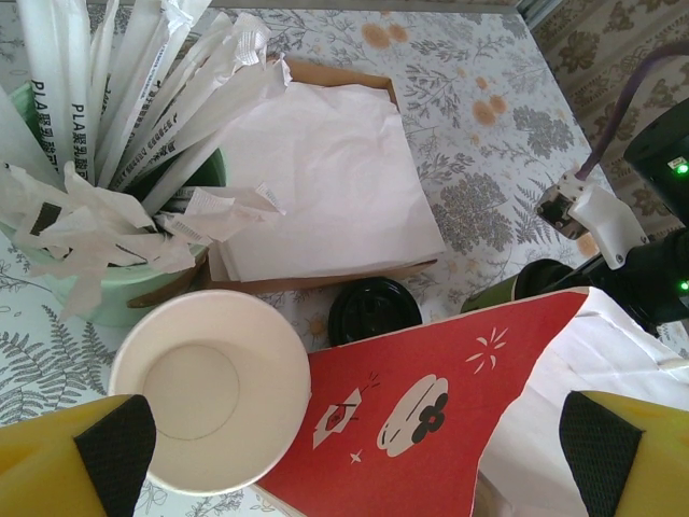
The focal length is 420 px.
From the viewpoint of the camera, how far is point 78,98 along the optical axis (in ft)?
0.66

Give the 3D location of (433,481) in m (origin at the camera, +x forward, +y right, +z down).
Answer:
(0.137, 0.028, 0.073)

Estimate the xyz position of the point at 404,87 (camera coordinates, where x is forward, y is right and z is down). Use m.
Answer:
(0.530, 0.071, -0.217)

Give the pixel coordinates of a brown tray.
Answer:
[342,74]

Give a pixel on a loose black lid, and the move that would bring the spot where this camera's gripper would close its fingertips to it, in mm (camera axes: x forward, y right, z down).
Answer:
(373, 309), offset (285, 21, 11)

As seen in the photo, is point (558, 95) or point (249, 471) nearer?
point (249, 471)

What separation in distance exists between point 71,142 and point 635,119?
0.79m

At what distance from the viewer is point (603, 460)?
80mm

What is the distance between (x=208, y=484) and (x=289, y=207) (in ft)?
0.75

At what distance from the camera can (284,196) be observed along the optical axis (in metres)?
0.36

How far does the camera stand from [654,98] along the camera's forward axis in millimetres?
652

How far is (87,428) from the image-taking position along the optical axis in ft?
0.25

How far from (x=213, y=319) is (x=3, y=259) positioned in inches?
7.31

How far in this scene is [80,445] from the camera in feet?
0.23

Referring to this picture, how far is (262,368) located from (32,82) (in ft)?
0.60

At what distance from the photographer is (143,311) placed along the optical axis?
0.28 meters

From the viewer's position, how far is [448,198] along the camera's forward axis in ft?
1.66

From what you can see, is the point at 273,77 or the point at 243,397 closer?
the point at 273,77

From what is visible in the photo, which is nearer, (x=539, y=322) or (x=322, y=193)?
(x=539, y=322)
